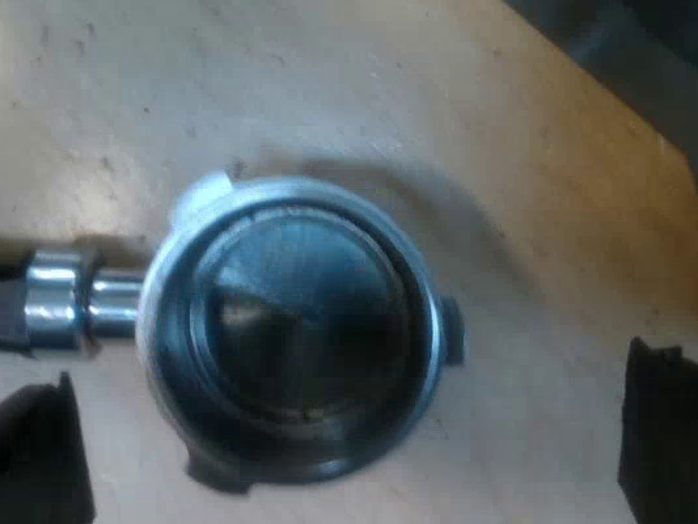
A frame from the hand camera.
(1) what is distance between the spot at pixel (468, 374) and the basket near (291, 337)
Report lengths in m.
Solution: approx. 0.045 metres
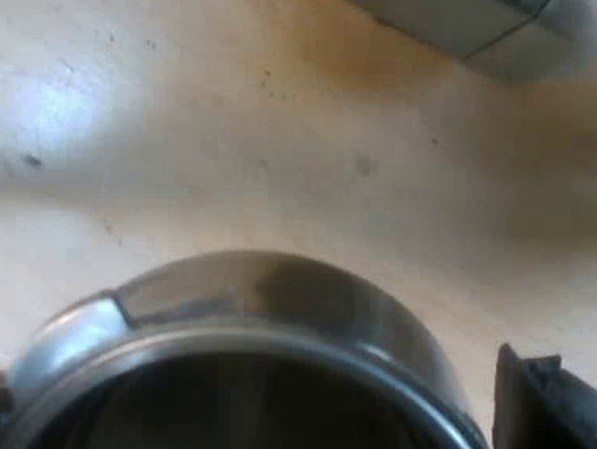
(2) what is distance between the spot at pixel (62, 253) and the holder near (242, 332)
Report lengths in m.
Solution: approx. 0.164 metres
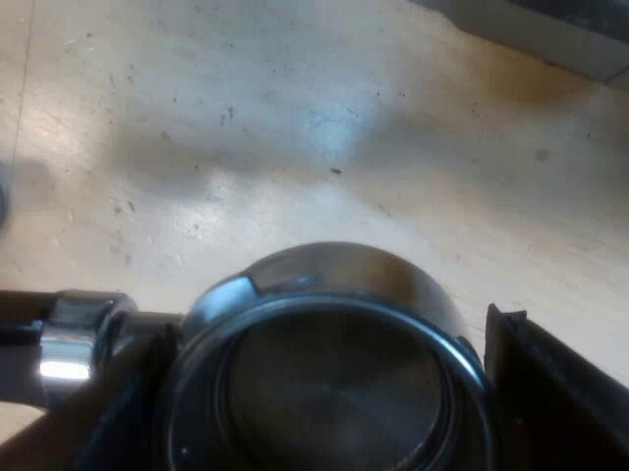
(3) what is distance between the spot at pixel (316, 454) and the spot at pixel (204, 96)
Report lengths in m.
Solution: approx. 0.178 metres
